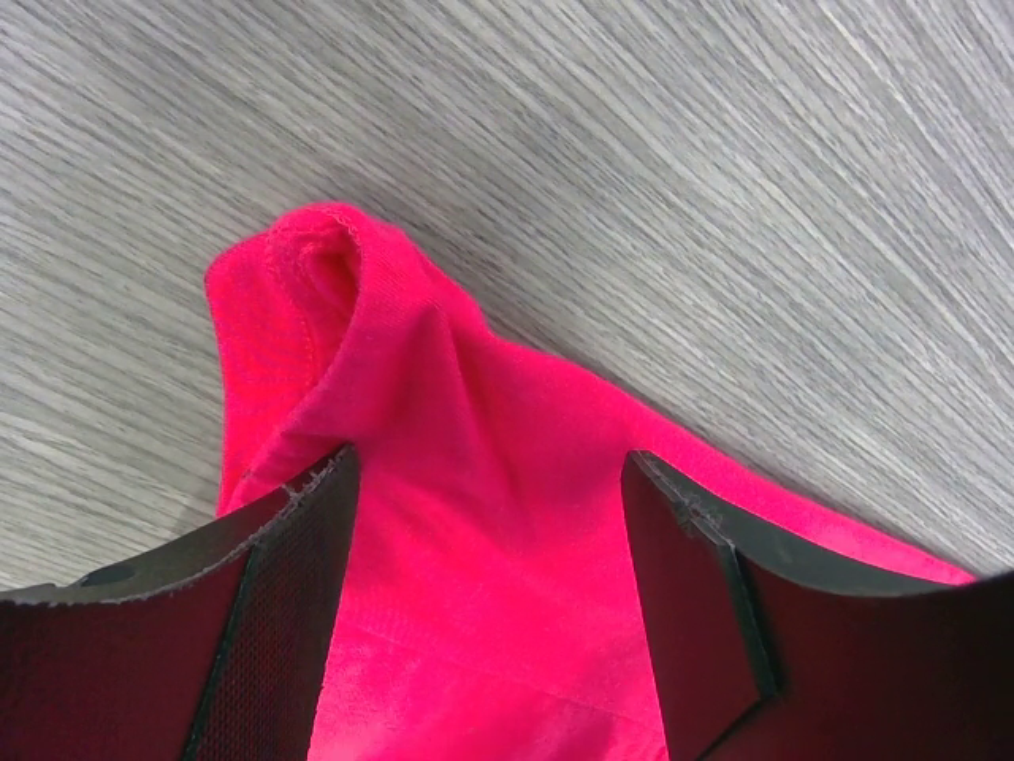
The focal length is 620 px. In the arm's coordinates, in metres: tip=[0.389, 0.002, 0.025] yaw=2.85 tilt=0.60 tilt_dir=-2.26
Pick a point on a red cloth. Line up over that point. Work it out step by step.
Red cloth: pixel (487, 642)
Spot straight below the gripper: (488, 449)
Gap right in the image: about 0.000 m
Gap up in the image: about -0.063 m
Image right, in the arm's axes = (cos(yaw), sin(yaw)) = (cos(2.85), sin(2.85)) = (-0.958, 0.287)
Image up, in the arm's axes = (-sin(yaw), cos(yaw)) = (-0.287, -0.958)
Move = gap right * image right + gap up * image up = 0.000 * (-0.958, 0.287) + (-0.063) * (-0.287, -0.958) = (0.018, 0.060) m
New position = tip + move = (0.389, 0.002) + (0.018, 0.060) = (0.407, 0.062) m
Distance to move = sqrt(0.018^2 + 0.060^2) = 0.063 m
Lined up before moving (within 0.02 m)? 0.063 >= 0.02, so no
